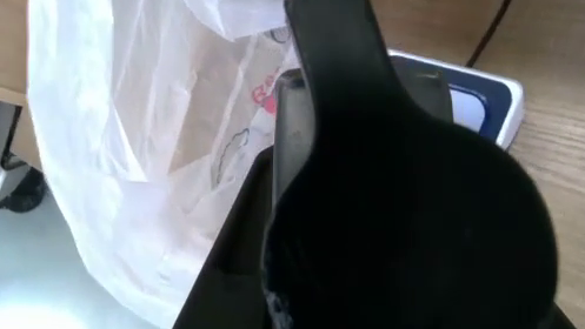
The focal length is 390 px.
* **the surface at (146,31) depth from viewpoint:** 357 mm
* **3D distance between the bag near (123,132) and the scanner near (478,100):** 301 mm
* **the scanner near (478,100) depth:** 240 mm
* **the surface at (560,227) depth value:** 240 mm
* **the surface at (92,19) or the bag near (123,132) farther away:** the bag near (123,132)
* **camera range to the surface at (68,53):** 246 mm
